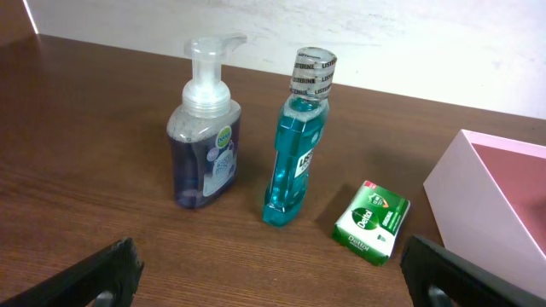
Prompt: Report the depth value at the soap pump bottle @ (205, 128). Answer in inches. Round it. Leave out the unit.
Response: 9

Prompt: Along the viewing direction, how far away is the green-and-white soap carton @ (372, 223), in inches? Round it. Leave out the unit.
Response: 11

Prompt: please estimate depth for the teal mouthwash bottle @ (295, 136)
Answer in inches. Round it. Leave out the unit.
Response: 9

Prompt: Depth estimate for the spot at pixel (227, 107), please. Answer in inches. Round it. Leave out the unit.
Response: 10

